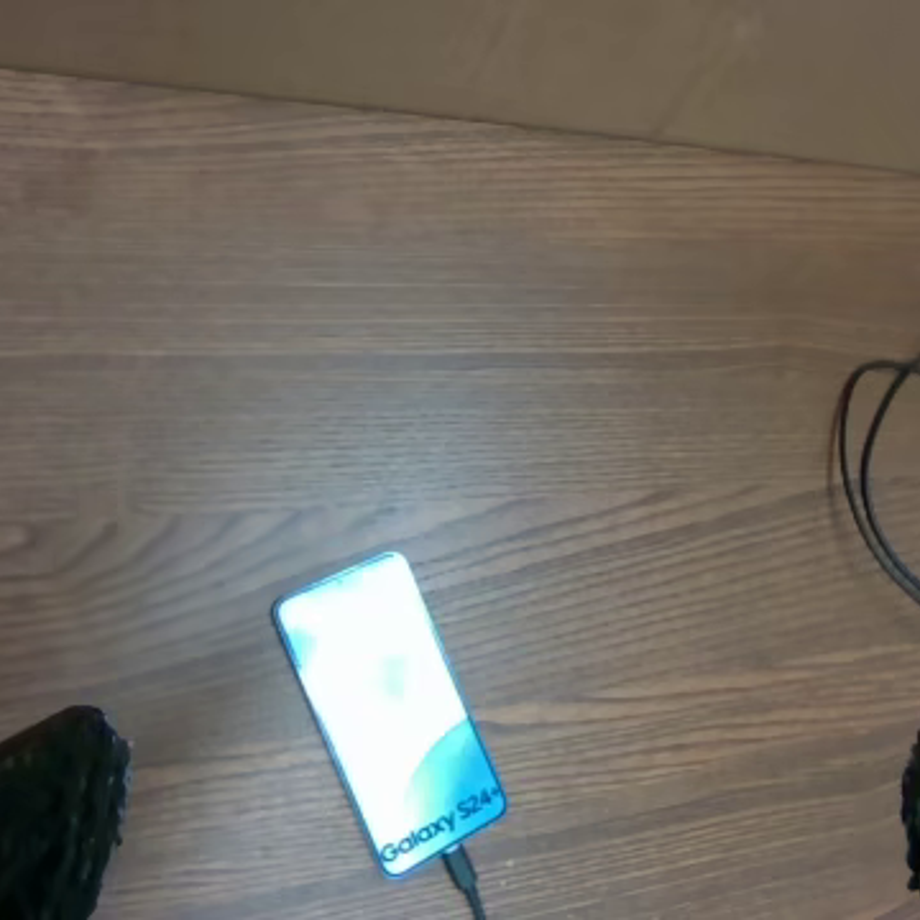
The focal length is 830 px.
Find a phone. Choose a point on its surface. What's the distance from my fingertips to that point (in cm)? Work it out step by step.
Where the fingertips would meet: at (520, 755), depth ≈ 9.5 cm
Phone: at (353, 622), depth ≈ 44.9 cm
Forward = object depth - fingertip depth = 44.9 - 9.5 = 35.4 cm
Right of the fingertips ≈ -9.4 cm
Down from the fingertips ≈ 5.3 cm
Straight-line distance = √(forward² + right² + down²) = √(35.4² + (-9.4)² + 5.3²) = 37.0 cm
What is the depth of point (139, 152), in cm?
47.1
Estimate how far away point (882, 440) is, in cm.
62.4
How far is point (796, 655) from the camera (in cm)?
55.6
